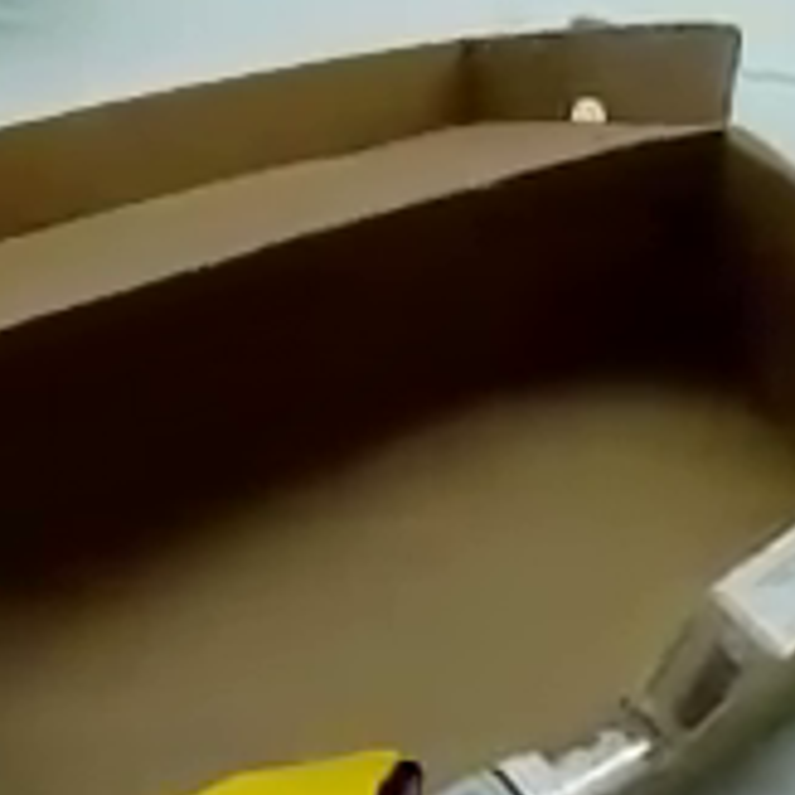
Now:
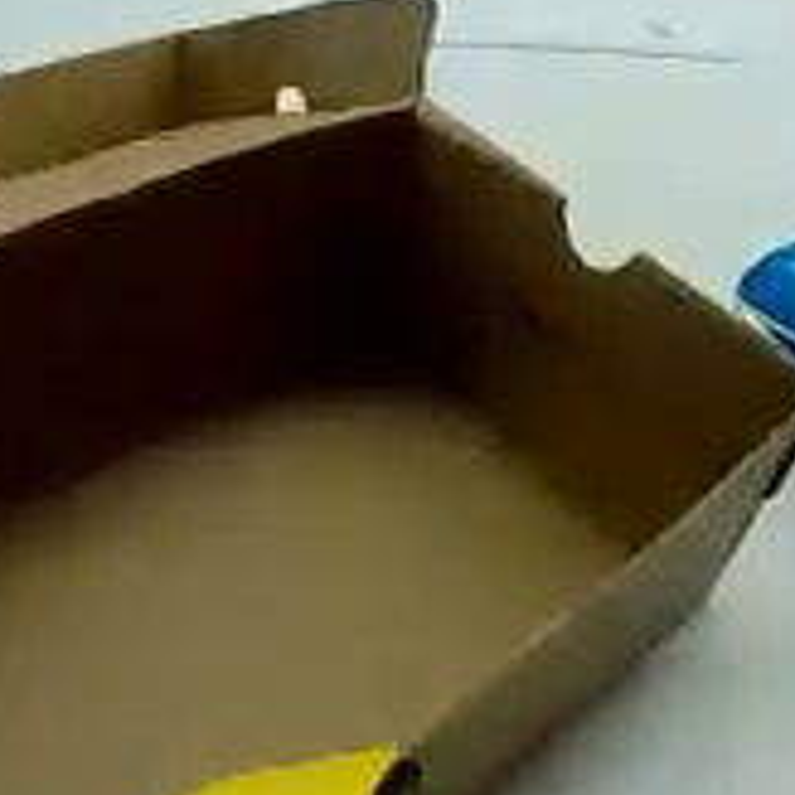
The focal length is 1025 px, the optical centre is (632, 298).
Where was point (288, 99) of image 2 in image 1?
[586, 110]
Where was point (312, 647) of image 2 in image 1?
[617, 603]
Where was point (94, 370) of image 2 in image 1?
[427, 342]
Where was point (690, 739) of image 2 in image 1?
out of view
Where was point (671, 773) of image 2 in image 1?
out of view
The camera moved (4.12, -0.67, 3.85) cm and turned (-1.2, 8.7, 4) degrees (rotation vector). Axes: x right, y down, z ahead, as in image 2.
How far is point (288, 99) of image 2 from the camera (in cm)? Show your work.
Match in image 1: (586, 110)
Lens distortion: too large to triangulate
Depth by eye ~ 35.0 cm
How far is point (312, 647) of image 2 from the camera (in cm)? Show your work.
Match in image 1: (617, 603)
Lens distortion: too large to triangulate
Depth by eye ~ 24.6 cm
